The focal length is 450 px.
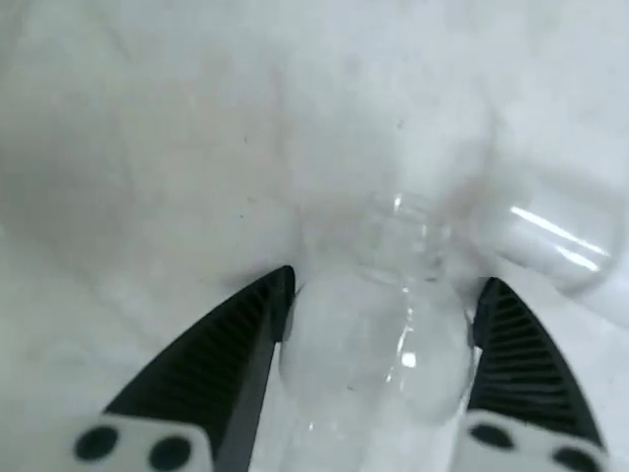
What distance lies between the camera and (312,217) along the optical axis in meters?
0.117

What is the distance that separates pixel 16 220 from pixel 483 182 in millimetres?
120

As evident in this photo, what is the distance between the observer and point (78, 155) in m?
0.113

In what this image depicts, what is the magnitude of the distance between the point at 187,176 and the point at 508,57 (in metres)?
0.079

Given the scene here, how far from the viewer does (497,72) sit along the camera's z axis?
0.327 feet

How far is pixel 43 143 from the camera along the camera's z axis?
112 mm

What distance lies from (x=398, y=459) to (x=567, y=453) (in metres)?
0.089

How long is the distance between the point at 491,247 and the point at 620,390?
0.218ft

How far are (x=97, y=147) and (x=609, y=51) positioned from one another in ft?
0.388

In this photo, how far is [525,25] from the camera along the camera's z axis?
0.096m

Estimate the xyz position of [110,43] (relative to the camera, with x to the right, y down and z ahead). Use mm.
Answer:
(-45, -42, 102)

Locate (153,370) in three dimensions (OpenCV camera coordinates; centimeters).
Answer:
(-3.2, 2.7, 9.2)

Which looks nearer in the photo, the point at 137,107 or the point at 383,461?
the point at 137,107

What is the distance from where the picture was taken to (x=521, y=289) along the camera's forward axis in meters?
0.123

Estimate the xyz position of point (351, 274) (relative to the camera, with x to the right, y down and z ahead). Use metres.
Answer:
(0.010, 0.010, 0.123)

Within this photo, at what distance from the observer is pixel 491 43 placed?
97mm

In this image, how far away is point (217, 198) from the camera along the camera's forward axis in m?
0.116

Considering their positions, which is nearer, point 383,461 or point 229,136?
point 229,136

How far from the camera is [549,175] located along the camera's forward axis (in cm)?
10.9

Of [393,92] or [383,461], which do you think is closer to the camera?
[393,92]

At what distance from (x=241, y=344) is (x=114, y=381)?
65mm
